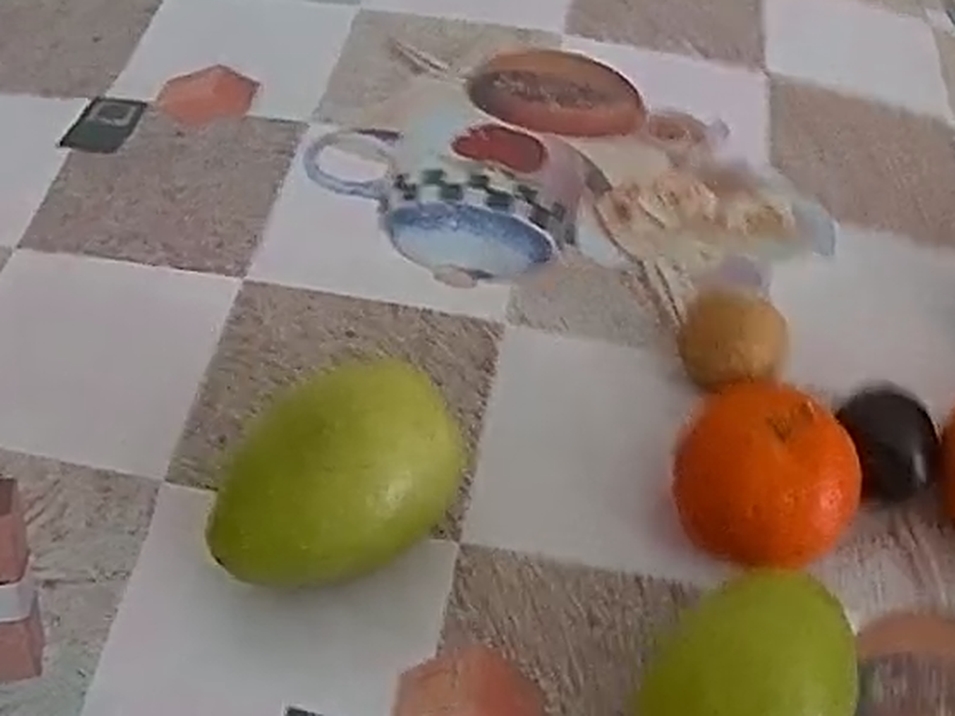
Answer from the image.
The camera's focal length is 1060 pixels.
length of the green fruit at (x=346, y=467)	0.05m
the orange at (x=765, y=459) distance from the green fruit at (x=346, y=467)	0.08m
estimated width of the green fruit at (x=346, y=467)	0.04m
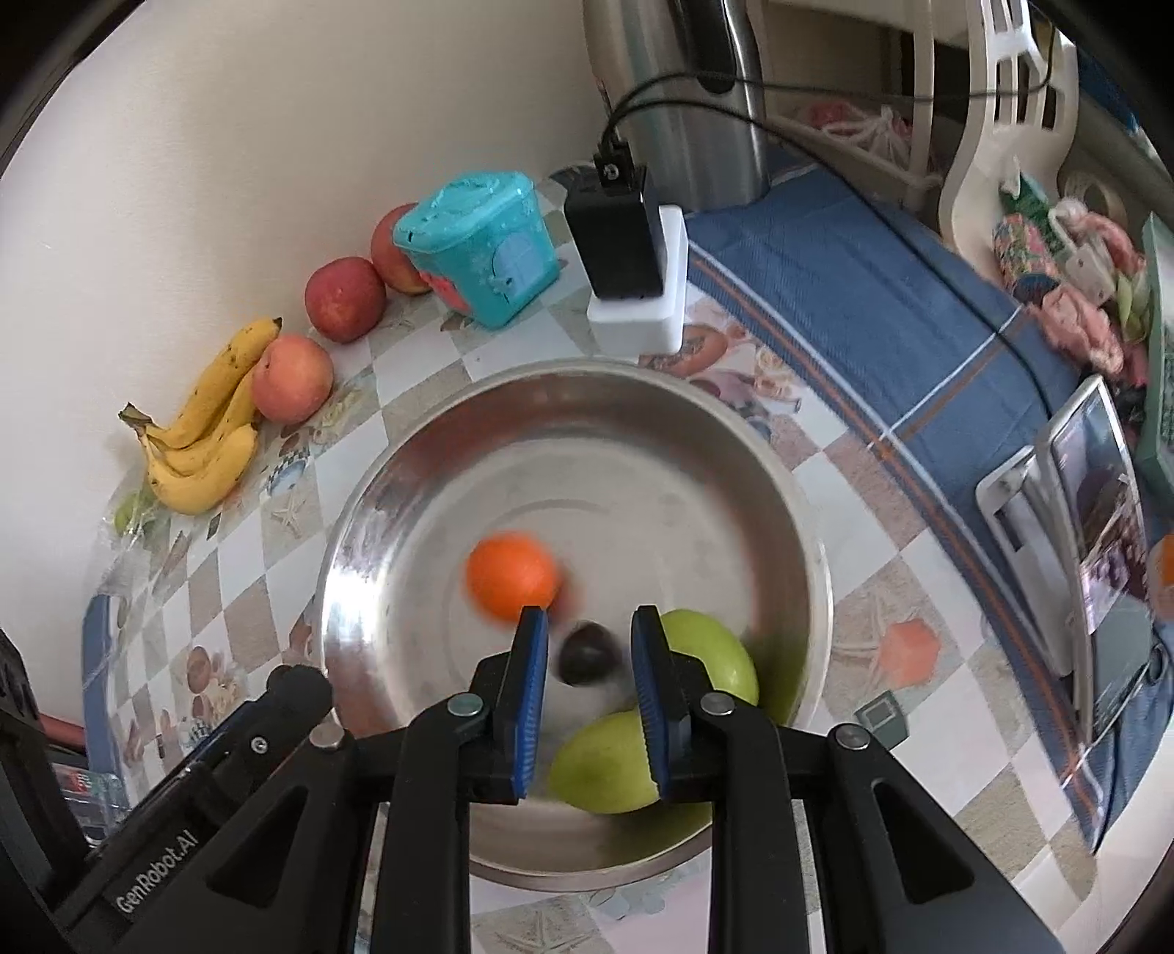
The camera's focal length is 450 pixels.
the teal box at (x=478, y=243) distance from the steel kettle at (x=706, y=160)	0.18m
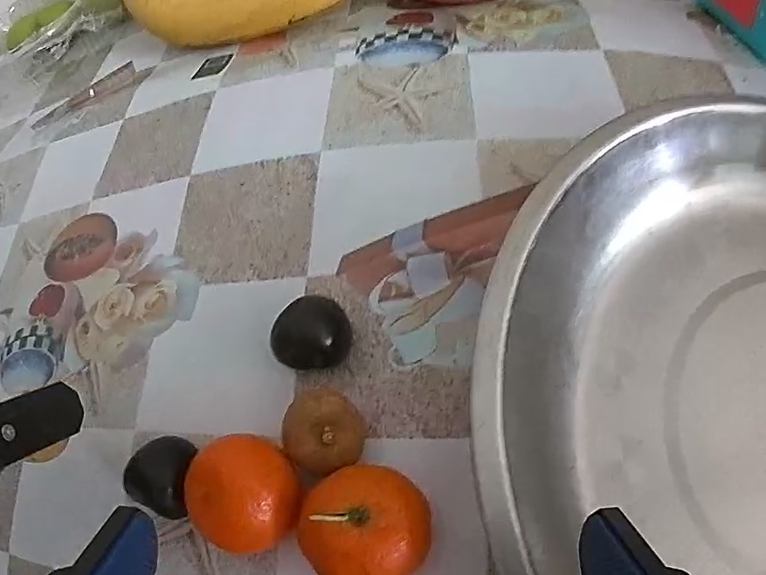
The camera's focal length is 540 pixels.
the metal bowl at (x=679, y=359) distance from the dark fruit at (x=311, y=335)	0.12m
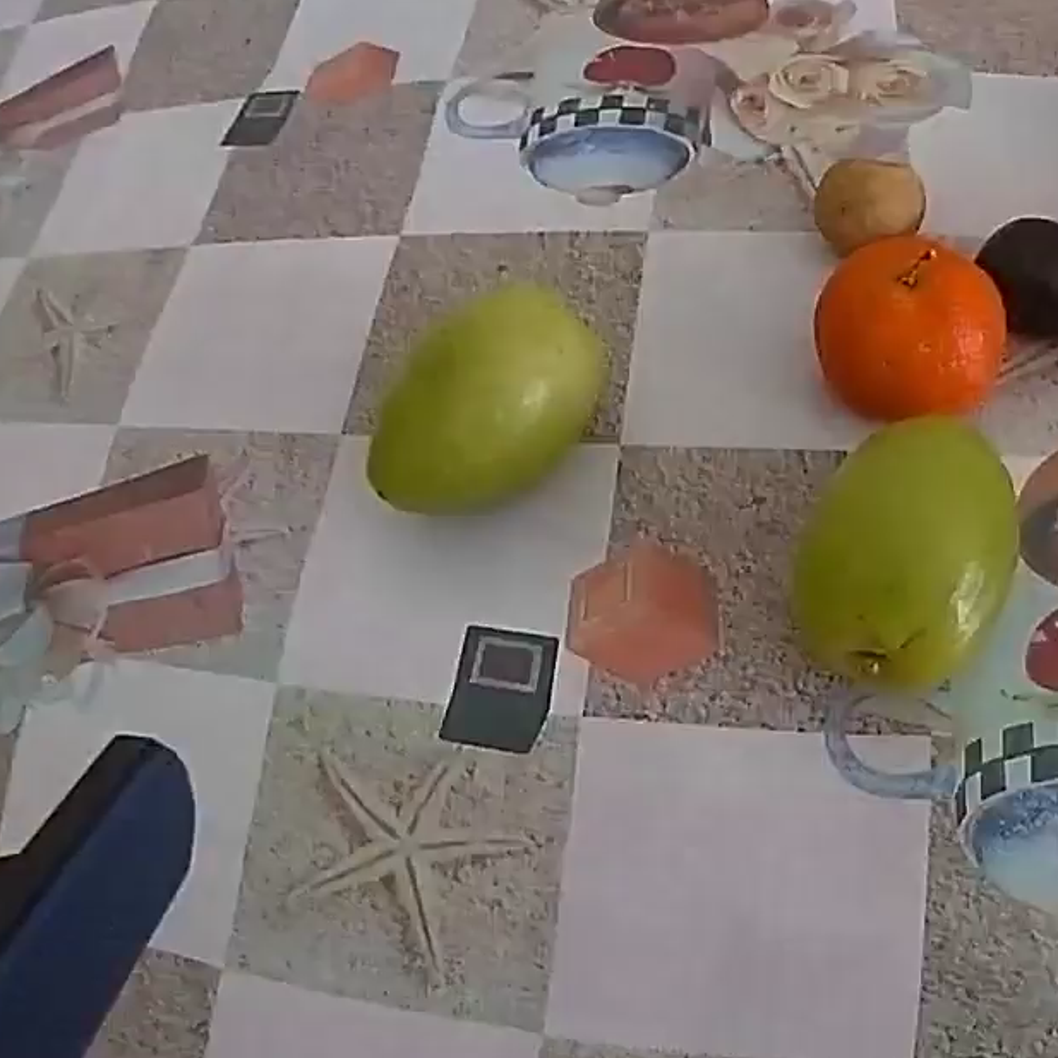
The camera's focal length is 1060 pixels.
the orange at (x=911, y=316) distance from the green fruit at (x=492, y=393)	0.08m
